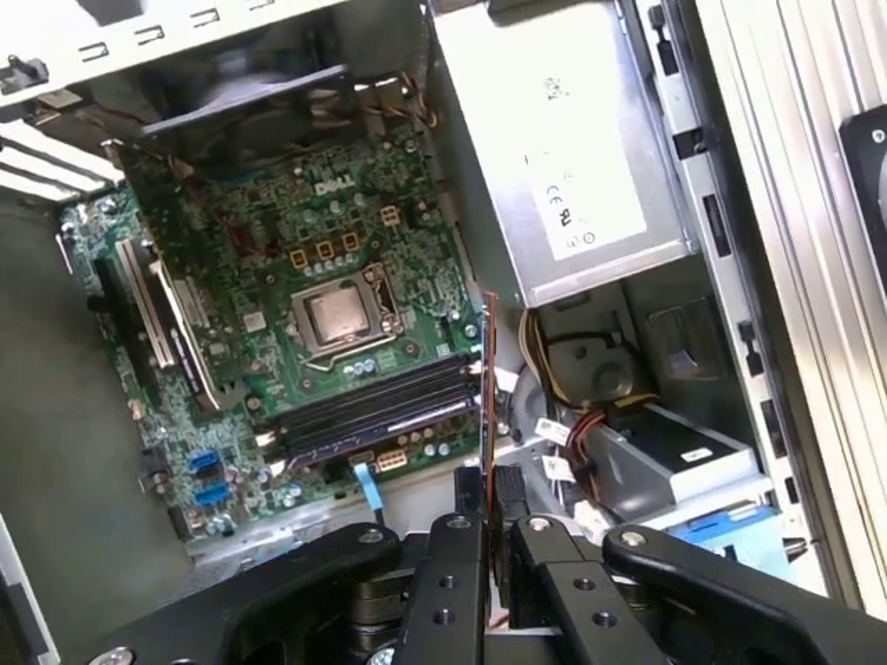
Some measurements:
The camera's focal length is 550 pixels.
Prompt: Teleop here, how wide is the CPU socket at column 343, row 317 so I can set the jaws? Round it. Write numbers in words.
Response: seven centimetres

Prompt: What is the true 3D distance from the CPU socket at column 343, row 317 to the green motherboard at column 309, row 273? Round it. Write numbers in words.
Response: four centimetres

